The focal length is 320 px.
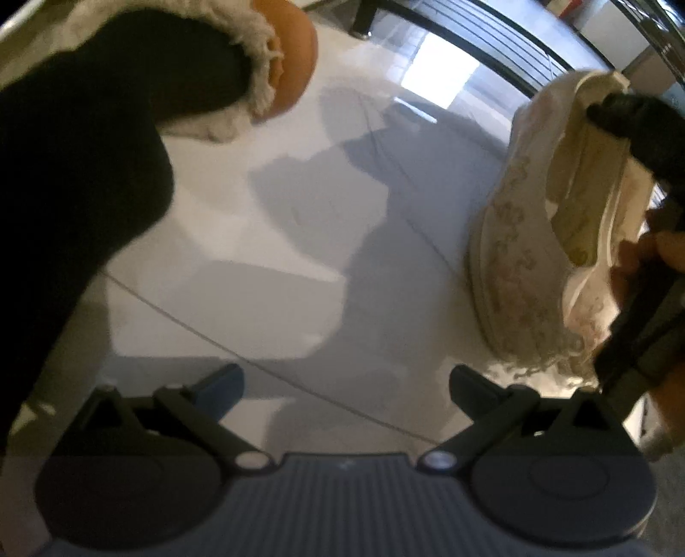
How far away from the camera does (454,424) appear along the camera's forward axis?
17.7cm

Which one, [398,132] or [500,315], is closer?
[500,315]

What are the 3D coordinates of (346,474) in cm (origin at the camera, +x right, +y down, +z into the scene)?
(0.0, 3.6, 5.7)

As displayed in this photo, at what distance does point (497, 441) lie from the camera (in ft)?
0.219

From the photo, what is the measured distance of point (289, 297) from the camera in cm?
17.2

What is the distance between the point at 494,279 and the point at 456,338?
0.157ft

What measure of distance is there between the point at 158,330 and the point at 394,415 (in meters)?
0.136

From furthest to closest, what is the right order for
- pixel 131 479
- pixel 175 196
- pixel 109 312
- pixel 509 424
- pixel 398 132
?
1. pixel 398 132
2. pixel 175 196
3. pixel 109 312
4. pixel 509 424
5. pixel 131 479

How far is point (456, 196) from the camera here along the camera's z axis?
0.230 m

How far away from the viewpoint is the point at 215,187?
17.8cm

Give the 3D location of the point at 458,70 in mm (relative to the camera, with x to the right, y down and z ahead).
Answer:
(139, -273, 306)

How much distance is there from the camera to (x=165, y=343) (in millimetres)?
145

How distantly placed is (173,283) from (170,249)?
0.069 ft

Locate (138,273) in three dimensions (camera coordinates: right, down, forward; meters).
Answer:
(-0.115, -0.010, 0.150)

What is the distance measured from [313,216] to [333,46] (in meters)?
0.214

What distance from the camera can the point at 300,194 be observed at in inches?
7.56

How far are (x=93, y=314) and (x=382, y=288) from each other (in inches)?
6.73

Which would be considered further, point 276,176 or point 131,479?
point 276,176

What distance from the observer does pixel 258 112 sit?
18.5cm

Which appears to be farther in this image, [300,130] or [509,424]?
[300,130]

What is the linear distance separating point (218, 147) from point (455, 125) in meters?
0.212

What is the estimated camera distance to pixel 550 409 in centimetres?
7.9

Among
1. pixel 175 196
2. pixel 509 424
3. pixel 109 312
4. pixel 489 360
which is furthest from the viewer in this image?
pixel 489 360
